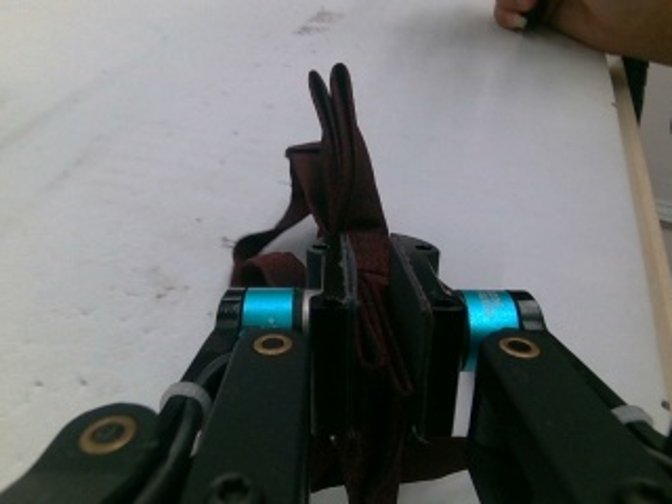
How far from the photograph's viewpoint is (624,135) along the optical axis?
25.6 cm

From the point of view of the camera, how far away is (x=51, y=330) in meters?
0.16

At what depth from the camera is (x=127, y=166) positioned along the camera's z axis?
222mm

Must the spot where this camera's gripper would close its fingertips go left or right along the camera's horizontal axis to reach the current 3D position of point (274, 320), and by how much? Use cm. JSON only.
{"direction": "left", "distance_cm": 1.8}

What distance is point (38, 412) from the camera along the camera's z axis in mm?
137

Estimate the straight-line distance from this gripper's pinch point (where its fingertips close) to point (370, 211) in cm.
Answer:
3.3

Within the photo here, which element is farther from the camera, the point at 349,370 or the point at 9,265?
the point at 9,265

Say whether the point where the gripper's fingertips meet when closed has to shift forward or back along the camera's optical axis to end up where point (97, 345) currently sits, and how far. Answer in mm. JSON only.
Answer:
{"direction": "forward", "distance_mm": 40}

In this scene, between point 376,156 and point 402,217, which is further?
point 376,156

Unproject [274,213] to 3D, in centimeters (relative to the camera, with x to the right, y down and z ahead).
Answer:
(-2.8, -1.7, 20.2)

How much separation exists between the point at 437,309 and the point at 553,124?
0.23 m

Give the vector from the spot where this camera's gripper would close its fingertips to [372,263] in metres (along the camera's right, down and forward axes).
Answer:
(0.003, -0.005, 0.003)

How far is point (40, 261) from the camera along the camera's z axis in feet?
0.59

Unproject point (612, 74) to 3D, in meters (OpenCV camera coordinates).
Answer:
(0.183, -0.118, 0.306)

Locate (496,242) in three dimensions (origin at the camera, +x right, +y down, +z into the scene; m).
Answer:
(0.068, -0.004, 0.194)

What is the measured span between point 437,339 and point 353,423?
0.072 ft

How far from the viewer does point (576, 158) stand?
23.7cm

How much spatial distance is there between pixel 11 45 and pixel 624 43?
16.67 inches

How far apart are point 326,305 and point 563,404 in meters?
0.04

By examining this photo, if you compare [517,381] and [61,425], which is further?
[61,425]

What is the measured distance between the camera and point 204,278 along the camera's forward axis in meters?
0.18

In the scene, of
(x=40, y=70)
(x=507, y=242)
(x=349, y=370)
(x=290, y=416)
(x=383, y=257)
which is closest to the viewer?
(x=290, y=416)

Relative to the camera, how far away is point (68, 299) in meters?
0.17

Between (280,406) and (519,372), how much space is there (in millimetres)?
34

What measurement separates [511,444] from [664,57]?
347 millimetres

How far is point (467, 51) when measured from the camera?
32.3 centimetres

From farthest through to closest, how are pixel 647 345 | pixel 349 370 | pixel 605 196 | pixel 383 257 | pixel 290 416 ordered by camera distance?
1. pixel 605 196
2. pixel 647 345
3. pixel 383 257
4. pixel 349 370
5. pixel 290 416
